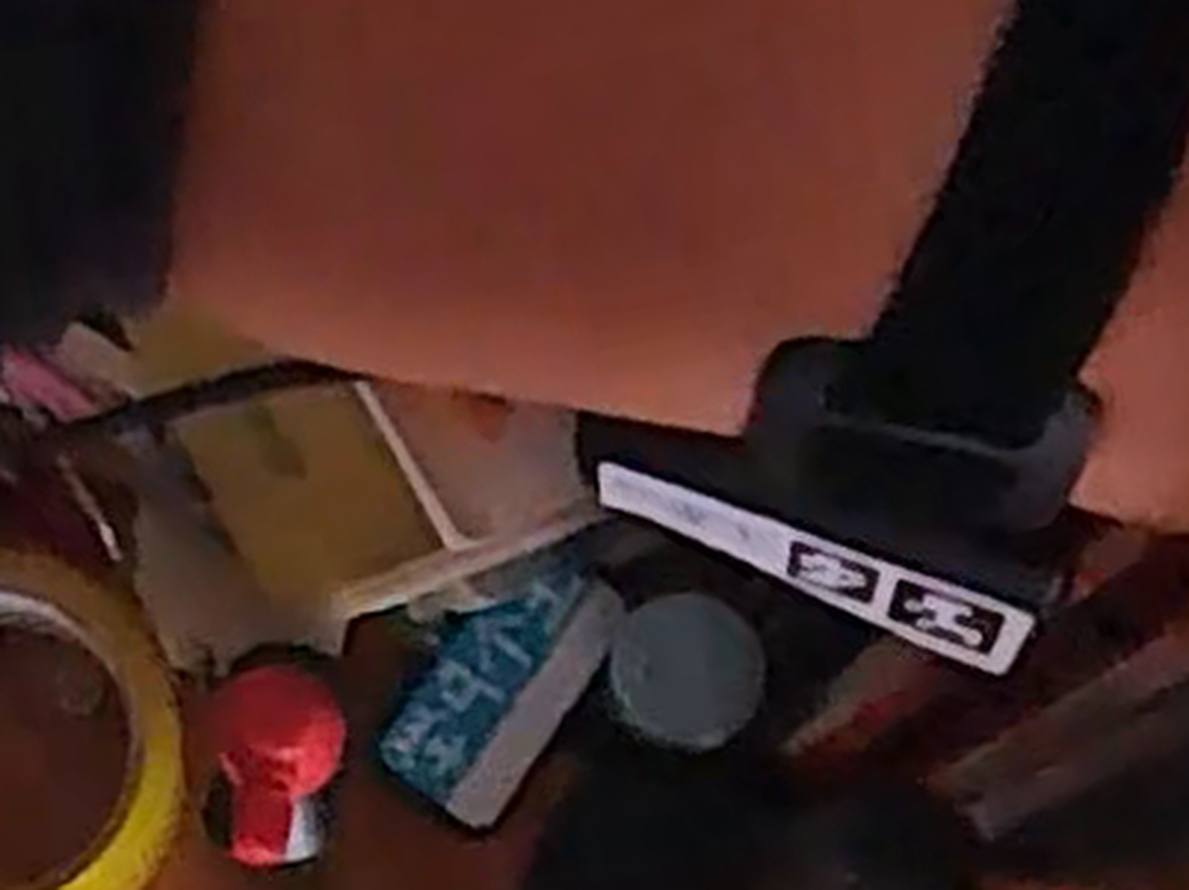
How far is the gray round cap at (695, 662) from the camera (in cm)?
51.5
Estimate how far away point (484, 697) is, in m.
0.52
